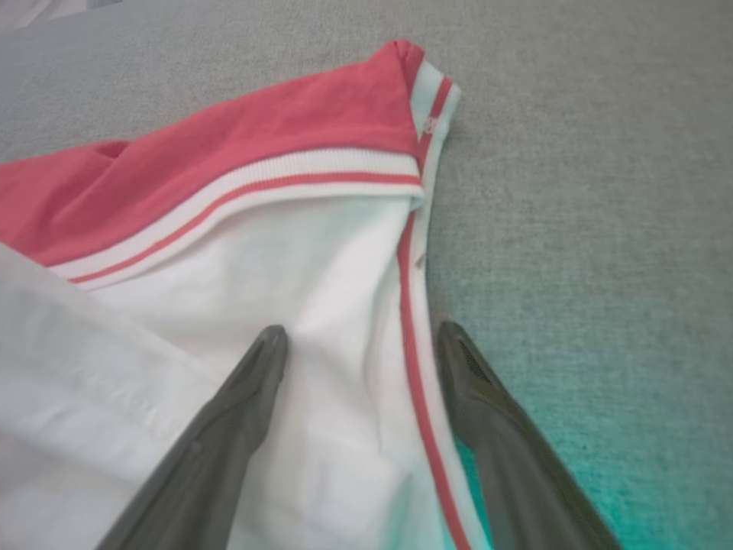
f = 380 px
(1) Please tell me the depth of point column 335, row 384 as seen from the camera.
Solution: From the lens, point column 335, row 384 is about 91mm away.
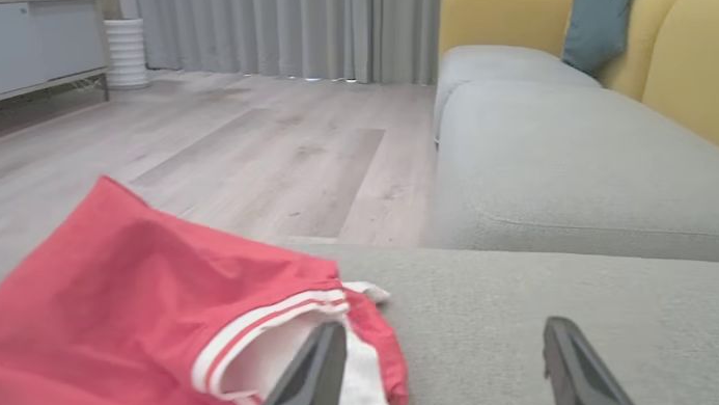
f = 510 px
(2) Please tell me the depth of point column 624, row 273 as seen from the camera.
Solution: From the lens, point column 624, row 273 is about 415mm away.
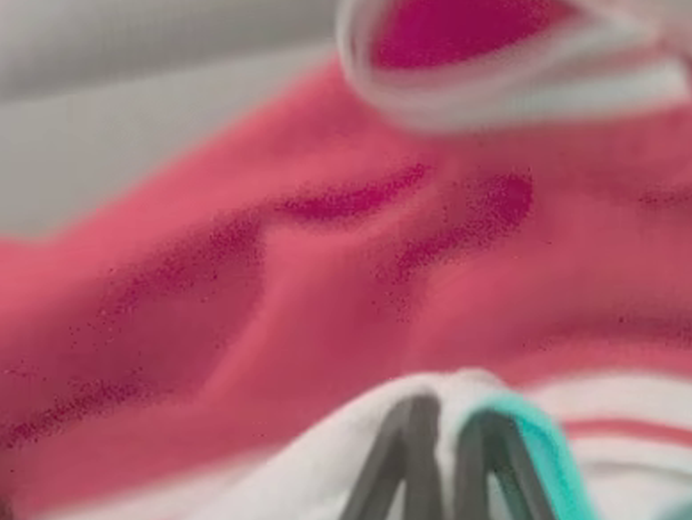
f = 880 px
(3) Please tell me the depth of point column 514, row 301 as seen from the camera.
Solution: From the lens, point column 514, row 301 is about 150mm away.
